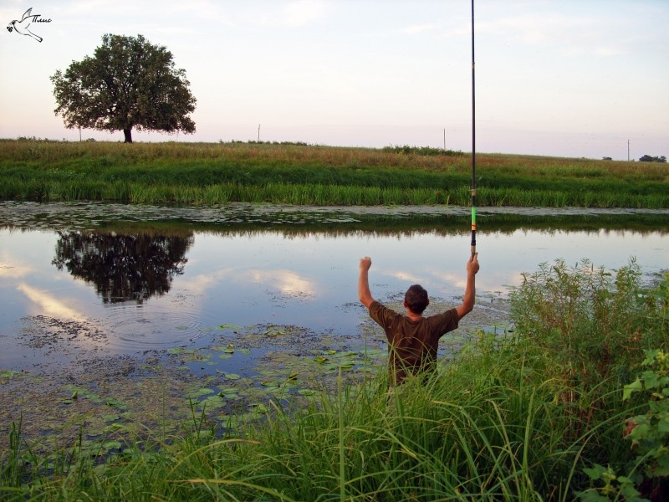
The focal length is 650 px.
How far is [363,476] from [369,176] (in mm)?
27661

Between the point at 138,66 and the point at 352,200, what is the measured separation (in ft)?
115

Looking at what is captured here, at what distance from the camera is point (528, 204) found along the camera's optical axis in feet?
91.1

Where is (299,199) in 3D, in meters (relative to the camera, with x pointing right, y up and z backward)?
(-1.34, 1.98, -24.95)

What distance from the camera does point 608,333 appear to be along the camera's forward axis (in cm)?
413

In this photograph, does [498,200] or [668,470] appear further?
[498,200]

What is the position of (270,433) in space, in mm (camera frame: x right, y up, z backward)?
(-349, -997, -3537)

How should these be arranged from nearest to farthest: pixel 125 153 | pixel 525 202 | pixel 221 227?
pixel 221 227 → pixel 525 202 → pixel 125 153

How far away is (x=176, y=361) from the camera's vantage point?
649 centimetres

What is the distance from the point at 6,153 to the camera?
108 ft

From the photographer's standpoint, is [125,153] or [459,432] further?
[125,153]

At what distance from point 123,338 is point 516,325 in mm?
4304

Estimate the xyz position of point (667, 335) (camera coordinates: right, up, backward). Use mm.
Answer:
(2162, -545, -4203)

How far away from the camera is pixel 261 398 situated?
216 inches

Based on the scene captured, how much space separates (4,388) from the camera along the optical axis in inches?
222

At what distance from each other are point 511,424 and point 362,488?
1013mm

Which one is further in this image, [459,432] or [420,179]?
[420,179]

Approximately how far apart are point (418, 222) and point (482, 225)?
78.2 inches

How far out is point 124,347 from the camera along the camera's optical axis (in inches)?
275

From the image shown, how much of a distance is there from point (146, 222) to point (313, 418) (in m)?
15.4

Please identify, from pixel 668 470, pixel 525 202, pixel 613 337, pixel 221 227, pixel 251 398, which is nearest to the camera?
pixel 668 470

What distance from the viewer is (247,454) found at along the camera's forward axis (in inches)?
135

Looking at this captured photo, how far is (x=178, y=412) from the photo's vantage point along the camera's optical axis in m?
5.22
